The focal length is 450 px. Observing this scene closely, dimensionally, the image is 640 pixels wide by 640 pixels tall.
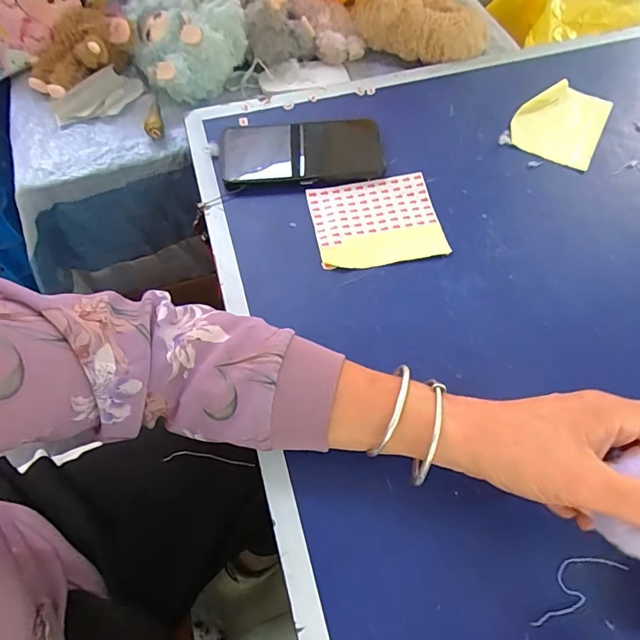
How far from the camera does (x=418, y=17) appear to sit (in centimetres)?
53.6

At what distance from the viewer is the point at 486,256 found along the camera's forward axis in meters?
0.428

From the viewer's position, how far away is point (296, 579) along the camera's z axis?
304mm

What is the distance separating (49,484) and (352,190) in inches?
16.22

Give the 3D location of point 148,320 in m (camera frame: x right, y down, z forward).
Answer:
(-0.119, 0.000, 0.312)

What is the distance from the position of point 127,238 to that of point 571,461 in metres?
0.548

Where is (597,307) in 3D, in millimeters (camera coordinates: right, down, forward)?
(250, -11, 406)

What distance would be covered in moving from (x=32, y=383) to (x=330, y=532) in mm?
212

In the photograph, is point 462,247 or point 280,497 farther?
point 462,247

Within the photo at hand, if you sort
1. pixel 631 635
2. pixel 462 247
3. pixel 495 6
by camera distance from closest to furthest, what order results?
pixel 631 635
pixel 462 247
pixel 495 6

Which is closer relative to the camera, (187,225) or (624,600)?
(624,600)

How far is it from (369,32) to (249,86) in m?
0.166

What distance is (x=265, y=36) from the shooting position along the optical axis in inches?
21.09

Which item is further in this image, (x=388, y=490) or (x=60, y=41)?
(x=60, y=41)

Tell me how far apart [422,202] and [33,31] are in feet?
1.575

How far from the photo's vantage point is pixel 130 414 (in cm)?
29.6

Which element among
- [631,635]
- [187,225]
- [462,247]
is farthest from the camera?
[187,225]

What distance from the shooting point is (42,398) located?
0.251 meters

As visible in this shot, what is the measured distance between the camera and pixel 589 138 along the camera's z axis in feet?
1.592

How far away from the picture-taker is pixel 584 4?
2.395 ft

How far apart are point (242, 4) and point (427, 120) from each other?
25.8cm

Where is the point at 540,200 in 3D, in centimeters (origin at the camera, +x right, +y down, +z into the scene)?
(22.3, -12.1, 45.6)

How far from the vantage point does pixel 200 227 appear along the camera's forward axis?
0.465 m
